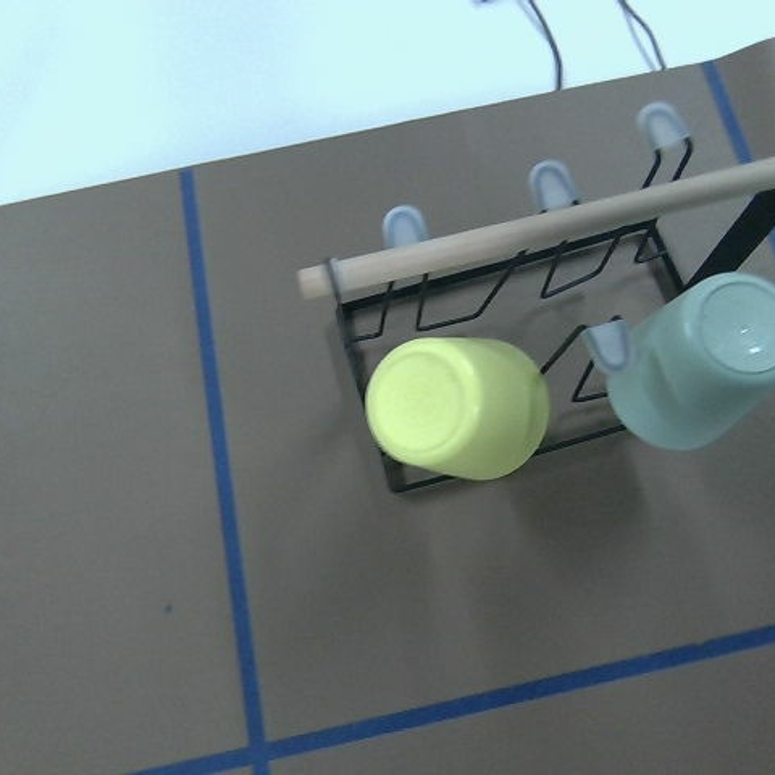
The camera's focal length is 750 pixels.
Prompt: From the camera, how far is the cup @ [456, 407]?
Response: Its depth is about 32.2 centimetres.

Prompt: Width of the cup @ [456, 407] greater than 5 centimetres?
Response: Yes

